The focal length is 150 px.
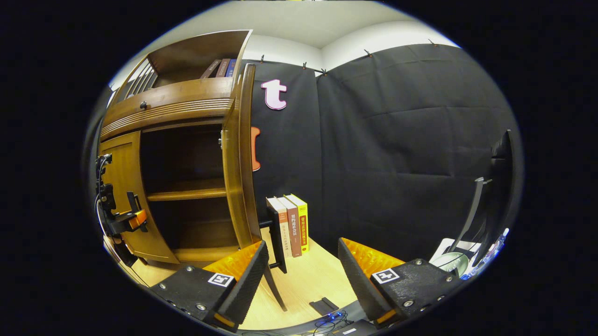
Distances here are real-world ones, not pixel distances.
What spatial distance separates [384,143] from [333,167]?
1.528ft

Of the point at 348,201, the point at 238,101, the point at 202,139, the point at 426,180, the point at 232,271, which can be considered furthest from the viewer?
the point at 348,201

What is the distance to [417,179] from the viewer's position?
577mm

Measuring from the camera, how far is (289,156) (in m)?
1.100

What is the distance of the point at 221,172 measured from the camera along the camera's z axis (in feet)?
2.407

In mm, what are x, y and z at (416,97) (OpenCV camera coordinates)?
(606, -445, 516)

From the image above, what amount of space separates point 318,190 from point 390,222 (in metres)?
0.648

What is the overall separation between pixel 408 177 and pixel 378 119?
425 millimetres

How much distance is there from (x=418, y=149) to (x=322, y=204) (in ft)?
2.963

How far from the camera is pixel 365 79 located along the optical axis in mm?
802

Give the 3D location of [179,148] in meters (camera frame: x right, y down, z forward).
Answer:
(-0.643, -0.138, 0.587)

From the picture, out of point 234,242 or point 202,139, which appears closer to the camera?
point 234,242

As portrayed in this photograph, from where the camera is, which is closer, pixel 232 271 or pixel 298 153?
pixel 232 271

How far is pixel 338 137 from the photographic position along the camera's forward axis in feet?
3.559

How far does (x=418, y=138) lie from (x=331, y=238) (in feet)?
3.487

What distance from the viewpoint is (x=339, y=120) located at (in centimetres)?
105.8

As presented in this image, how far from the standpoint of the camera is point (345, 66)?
948 millimetres

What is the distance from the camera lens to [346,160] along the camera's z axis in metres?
1.022

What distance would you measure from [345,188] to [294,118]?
27.89 inches

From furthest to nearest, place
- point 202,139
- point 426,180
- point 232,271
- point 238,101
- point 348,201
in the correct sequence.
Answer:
point 348,201, point 202,139, point 426,180, point 238,101, point 232,271

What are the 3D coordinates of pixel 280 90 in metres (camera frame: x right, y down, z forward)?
(-0.163, -0.740, 1.030)

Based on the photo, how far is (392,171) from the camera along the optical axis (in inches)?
27.99
